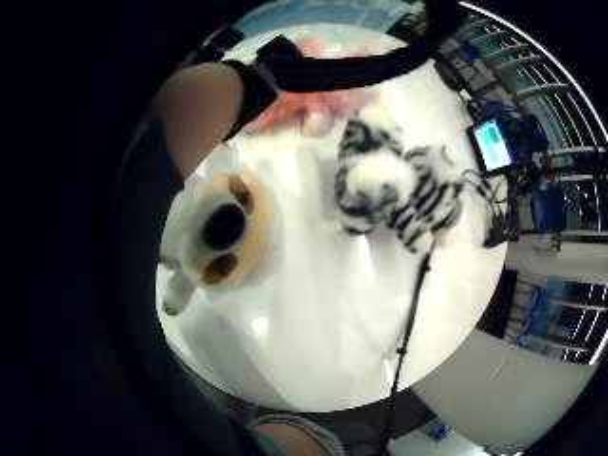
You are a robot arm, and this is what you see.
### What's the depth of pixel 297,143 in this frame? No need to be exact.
6 inches

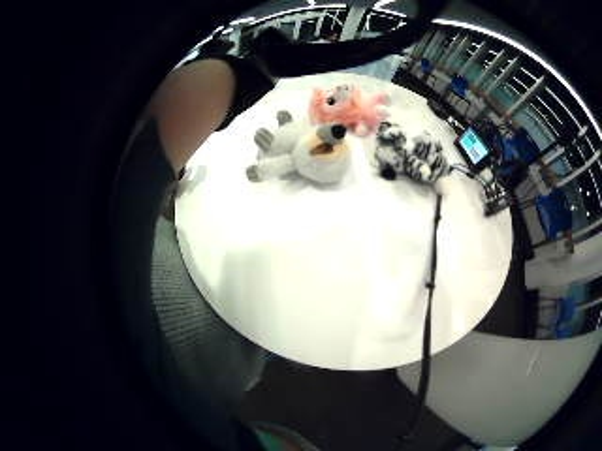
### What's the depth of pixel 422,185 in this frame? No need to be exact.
10 inches

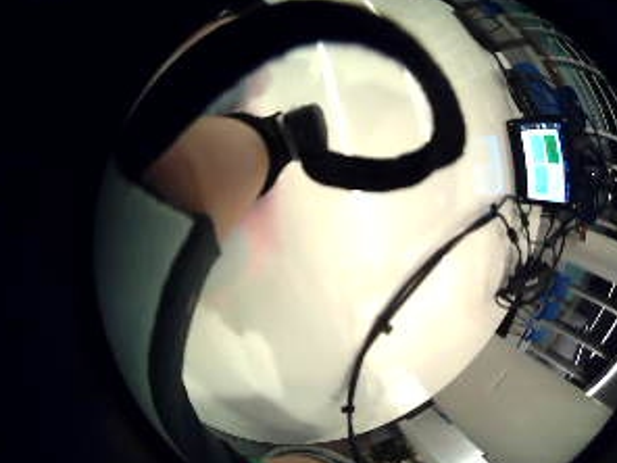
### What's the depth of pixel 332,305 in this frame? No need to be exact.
4 inches

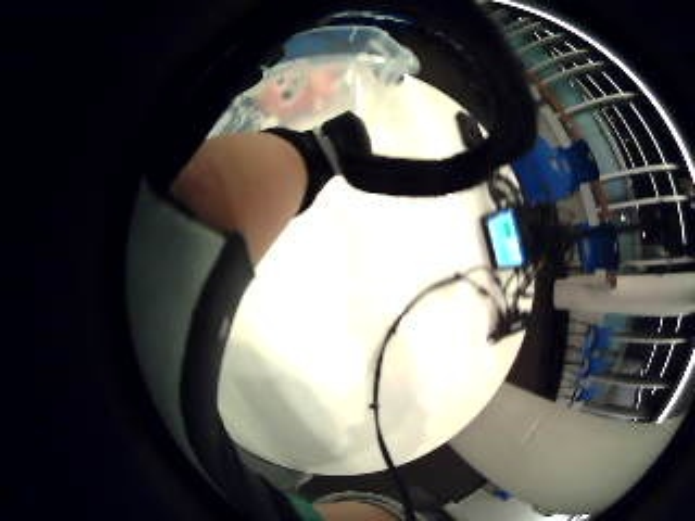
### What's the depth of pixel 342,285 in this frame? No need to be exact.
9 inches

